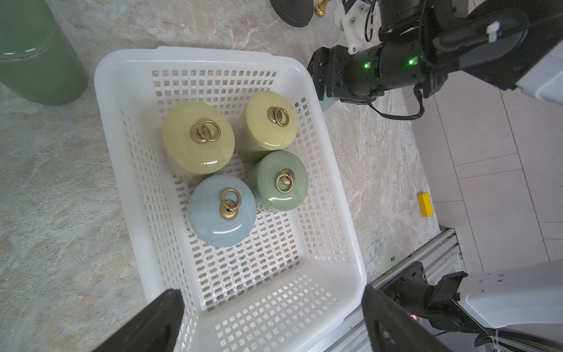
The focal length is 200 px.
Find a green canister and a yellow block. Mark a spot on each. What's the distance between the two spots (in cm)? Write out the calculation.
Green canister: at (276, 180), depth ~ 25.7 cm
Yellow block: at (425, 202), depth ~ 55.0 cm
Gap in the image plane ~ 42.2 cm
Depth gap = 55.0 - 25.7 = 29.3 cm
Distance = sqrt(gap in the image plane**2 + depth gap**2) = sqrt(42.2**2 + 29.3**2) = 51.4 cm
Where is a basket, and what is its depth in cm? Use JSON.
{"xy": [270, 291], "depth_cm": 30.6}
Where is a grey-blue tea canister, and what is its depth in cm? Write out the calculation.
Position in the image: (221, 207)
Opposite edges: (191, 195), (253, 226)
Span in the image = sqrt((253 - 191)**2 + (226 - 195)**2) = 69 px
Real span ~ 7.8 cm
Distance from the camera = focal length * real span / span in the image = 200 * 7.8 / 69 = 22.6 cm
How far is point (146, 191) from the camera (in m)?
0.208
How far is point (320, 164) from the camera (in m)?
0.303
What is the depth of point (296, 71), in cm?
29.2
